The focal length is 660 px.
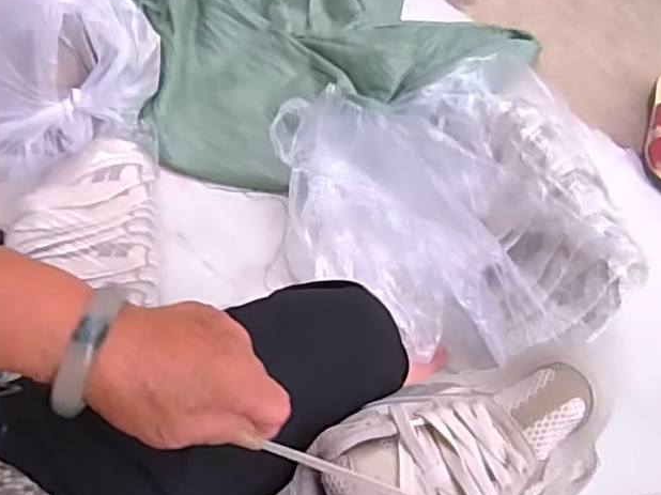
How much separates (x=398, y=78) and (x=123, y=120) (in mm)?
411

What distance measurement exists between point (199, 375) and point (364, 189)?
1.635ft

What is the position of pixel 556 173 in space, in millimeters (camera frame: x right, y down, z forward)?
(273, -88, 812)

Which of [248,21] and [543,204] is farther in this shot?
[248,21]

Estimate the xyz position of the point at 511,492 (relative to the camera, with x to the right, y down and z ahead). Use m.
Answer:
(0.103, 0.140, 0.373)

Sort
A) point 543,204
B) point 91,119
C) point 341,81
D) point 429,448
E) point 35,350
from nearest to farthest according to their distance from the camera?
point 35,350 < point 429,448 < point 543,204 < point 91,119 < point 341,81

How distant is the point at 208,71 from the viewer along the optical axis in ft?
3.698

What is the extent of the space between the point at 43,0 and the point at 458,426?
671 mm

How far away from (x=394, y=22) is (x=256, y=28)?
234 millimetres

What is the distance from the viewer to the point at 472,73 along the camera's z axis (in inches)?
36.11

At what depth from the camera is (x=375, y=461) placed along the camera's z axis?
0.377 m

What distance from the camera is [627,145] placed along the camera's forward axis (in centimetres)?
103.9

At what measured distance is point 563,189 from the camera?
79.7 cm

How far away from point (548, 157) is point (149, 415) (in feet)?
2.170

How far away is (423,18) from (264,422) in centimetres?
99.9

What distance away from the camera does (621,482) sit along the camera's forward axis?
77.9 cm

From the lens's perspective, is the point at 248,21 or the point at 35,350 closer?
the point at 35,350

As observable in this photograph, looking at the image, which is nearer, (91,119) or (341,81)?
(91,119)

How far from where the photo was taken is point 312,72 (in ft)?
3.526

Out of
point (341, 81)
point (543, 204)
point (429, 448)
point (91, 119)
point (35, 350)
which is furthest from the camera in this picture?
point (341, 81)

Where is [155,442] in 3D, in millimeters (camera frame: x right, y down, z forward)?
(-83, 92, 305)

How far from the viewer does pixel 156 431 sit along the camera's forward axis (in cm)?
30.0

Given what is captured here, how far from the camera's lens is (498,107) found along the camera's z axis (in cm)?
88.4
